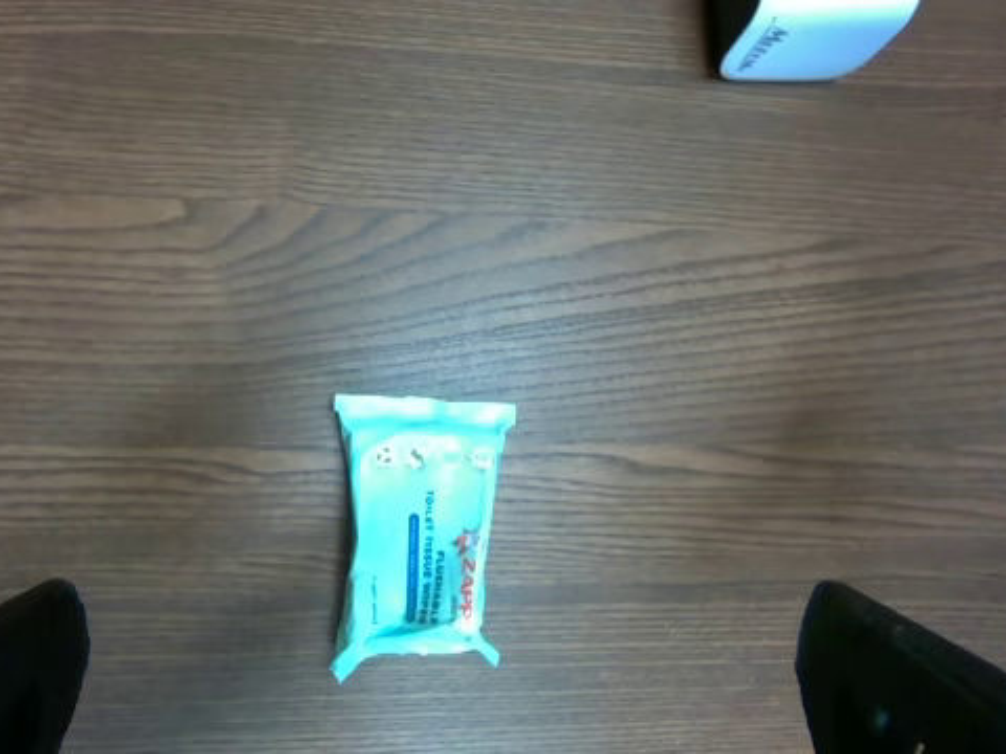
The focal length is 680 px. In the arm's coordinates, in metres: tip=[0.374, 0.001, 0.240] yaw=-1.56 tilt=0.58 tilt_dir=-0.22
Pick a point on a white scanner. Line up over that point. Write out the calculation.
White scanner: at (793, 40)
Going straight down, the gripper lands at: (354, 504)
Offset right in the image: about 0.222 m
Offset up in the image: about 0.242 m
Image right, in the arm's axes = (cos(yaw), sin(yaw)) = (cos(-1.56), sin(-1.56)) = (0.011, -1.000)
Image up, in the arm's axes = (-sin(yaw), cos(yaw)) = (1.000, 0.011)
Move = offset right * image right + offset up * image up = 0.222 * (0.011, -1.000) + 0.242 * (1.000, 0.011) = (0.244, -0.219) m
Goal = tip + move = (0.374, 0.001) + (0.244, -0.219) = (0.618, -0.218) m
Length of the move = sqrt(0.244^2 + (-0.219)^2) = 0.328 m
Lined up before the move (within 0.02 m)? 0.328 >= 0.02, so no
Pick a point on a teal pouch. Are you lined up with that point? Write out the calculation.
Teal pouch: at (420, 442)
Going straight down, the gripper lands at: (354, 504)
Offset right in the image: about 0.030 m
Offset up in the image: about 0.029 m
Image right, in the arm's axes = (cos(yaw), sin(yaw)) = (cos(-1.56), sin(-1.56)) = (0.011, -1.000)
Image up, in the arm's axes = (-sin(yaw), cos(yaw)) = (1.000, 0.011)
Move = offset right * image right + offset up * image up = 0.030 * (0.011, -1.000) + 0.029 * (1.000, 0.011) = (0.029, -0.030) m
Goal = tip + move = (0.374, 0.001) + (0.029, -0.030) = (0.403, -0.029) m
Length of the move = sqrt(0.029^2 + (-0.030)^2) = 0.042 m
Lined up (within 0.02 m)? 0.042 >= 0.02, so no
